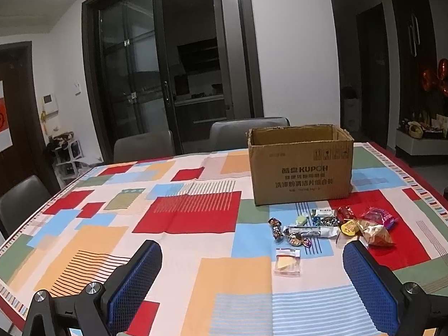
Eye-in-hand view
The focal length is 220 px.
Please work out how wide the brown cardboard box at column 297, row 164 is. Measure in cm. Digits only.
22.7
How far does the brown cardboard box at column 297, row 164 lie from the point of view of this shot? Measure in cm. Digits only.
46.4
